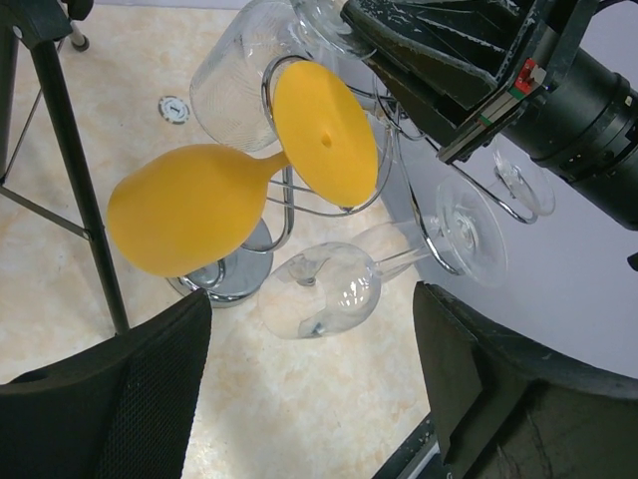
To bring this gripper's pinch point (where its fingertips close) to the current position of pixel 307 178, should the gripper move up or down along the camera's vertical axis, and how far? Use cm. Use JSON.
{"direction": "up", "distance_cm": 4.7}

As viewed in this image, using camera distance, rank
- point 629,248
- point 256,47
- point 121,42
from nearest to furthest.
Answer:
point 256,47, point 121,42, point 629,248

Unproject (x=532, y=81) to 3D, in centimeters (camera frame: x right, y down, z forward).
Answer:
(9.6, -7.1, 19.1)

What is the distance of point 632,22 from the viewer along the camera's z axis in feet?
1.69

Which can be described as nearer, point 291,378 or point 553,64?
point 553,64

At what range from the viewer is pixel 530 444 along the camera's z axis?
0.07m

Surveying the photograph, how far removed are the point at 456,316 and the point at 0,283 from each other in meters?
0.43

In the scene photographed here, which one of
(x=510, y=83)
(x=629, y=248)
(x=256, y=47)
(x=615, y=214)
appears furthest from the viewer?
(x=629, y=248)

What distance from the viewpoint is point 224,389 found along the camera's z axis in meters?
0.49

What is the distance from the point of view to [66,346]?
0.41 meters

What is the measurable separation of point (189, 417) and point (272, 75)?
0.16m

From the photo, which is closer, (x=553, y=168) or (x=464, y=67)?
(x=464, y=67)

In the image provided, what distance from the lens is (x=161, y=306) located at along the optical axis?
0.47 meters

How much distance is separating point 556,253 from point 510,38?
535 millimetres

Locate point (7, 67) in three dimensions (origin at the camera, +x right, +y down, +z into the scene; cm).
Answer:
(-19.4, -10.7, 26.4)

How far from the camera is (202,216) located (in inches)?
10.37

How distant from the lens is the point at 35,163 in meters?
0.44

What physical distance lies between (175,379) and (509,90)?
0.598ft

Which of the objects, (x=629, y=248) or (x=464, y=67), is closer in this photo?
(x=464, y=67)

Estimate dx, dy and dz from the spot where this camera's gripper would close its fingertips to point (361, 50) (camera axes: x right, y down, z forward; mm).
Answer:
(22, -115, 68)

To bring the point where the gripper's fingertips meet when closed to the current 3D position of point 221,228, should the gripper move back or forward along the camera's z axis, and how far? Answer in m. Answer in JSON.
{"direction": "forward", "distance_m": 0.121}

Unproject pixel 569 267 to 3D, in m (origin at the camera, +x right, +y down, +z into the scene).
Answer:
(0.380, 0.043, 0.650)

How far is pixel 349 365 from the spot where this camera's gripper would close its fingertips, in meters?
0.48

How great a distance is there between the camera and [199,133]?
0.57 metres

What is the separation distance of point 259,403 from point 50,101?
0.39m

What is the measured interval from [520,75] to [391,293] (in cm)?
53.0

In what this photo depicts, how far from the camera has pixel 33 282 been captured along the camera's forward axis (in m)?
0.41
